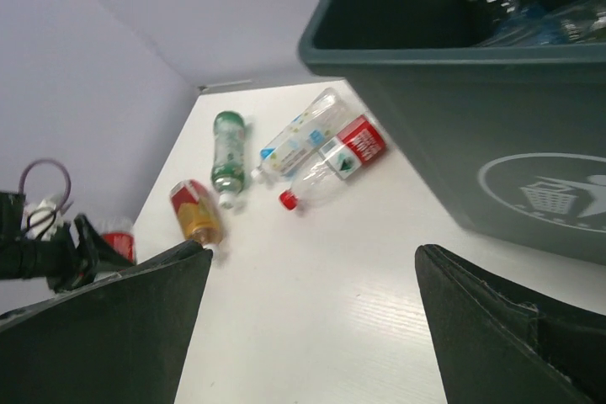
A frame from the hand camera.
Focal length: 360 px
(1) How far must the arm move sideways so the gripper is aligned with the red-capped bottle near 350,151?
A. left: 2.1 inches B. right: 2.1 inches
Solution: B.
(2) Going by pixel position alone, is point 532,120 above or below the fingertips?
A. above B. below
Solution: A.
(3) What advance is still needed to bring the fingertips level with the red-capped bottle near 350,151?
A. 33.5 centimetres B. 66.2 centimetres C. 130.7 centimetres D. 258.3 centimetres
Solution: A.
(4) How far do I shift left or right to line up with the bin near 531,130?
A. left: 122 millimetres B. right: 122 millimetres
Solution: B.
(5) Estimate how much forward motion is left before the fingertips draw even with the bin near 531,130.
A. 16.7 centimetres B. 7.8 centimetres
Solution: B.
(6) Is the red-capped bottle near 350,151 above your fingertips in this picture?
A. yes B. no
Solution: A.
